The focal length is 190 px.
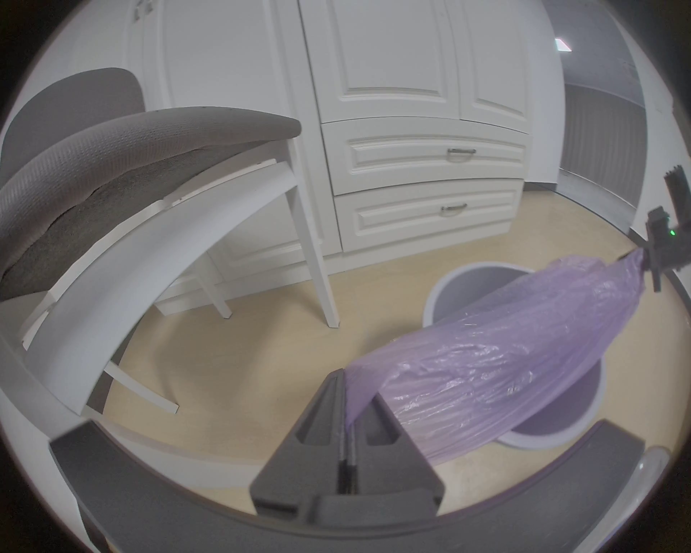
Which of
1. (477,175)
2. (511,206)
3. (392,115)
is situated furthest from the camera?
(511,206)

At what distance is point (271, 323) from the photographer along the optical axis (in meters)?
0.516

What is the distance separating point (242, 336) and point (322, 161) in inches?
20.72

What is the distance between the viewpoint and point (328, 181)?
44.4cm

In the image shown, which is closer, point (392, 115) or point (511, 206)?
point (392, 115)

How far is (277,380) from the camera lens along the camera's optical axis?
1.257ft

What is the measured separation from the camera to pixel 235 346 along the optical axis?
46.4 centimetres

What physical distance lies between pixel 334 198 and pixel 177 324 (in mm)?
733

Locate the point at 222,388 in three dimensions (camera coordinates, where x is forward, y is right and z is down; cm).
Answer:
(36.9, -30.4, 27.7)

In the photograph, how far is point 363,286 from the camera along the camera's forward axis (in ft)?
1.904

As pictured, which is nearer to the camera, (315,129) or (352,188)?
(315,129)

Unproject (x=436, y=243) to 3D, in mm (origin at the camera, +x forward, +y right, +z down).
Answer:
(652, 345, -126)

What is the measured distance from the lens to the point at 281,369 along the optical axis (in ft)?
1.321

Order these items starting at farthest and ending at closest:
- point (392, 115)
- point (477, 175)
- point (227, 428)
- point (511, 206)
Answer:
point (511, 206) > point (477, 175) > point (392, 115) > point (227, 428)

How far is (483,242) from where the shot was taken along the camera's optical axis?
0.659 m

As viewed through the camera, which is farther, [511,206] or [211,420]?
[511,206]

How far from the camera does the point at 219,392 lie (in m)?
0.361

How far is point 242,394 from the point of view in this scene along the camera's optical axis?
0.358 meters

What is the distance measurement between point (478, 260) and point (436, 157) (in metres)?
0.386

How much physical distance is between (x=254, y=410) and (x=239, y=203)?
0.413 meters

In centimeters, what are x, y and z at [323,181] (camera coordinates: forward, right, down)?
(44.3, -5.4, -24.6)

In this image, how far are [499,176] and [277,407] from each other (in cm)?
96.0

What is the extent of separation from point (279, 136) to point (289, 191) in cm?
9.9
